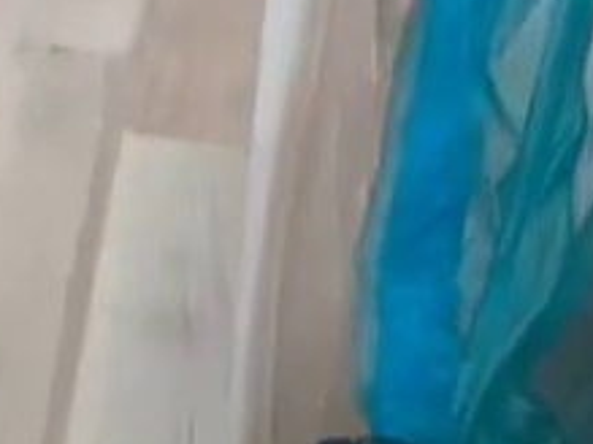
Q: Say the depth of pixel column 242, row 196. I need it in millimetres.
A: Approximately 294mm.
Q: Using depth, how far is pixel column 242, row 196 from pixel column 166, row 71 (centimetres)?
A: approx 6cm
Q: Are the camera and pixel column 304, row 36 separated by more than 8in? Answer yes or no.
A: yes
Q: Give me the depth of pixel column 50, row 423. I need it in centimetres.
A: Looks like 24cm.
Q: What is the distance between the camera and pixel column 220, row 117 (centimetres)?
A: About 31cm from the camera.
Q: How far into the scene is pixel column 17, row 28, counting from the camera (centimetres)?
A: Looks like 32cm.
